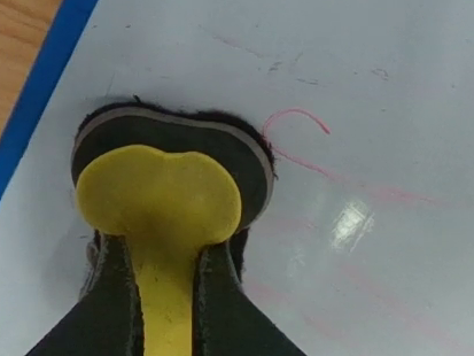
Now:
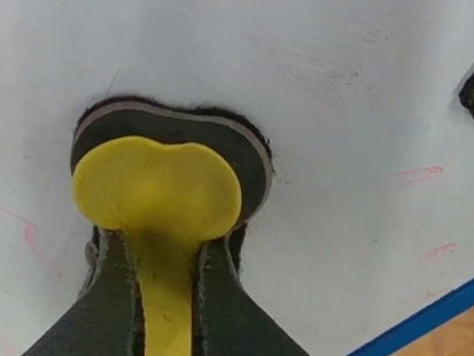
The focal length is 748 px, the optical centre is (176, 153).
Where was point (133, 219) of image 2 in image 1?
moved
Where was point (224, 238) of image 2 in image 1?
on the gripper
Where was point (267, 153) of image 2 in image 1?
moved
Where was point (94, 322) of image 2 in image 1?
on the gripper
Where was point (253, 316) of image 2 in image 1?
on the gripper
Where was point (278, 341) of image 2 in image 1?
on the gripper
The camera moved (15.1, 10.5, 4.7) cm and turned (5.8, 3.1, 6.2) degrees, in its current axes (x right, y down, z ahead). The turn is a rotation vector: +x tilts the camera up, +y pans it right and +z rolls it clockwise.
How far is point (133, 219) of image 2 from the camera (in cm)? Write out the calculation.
In image 1: it moved, so can't triangulate
Estimated depth ≈ 13.2 cm
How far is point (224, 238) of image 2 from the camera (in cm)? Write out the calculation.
In image 1: it moves with the camera, so can't triangulate
Estimated depth ≈ 13.6 cm
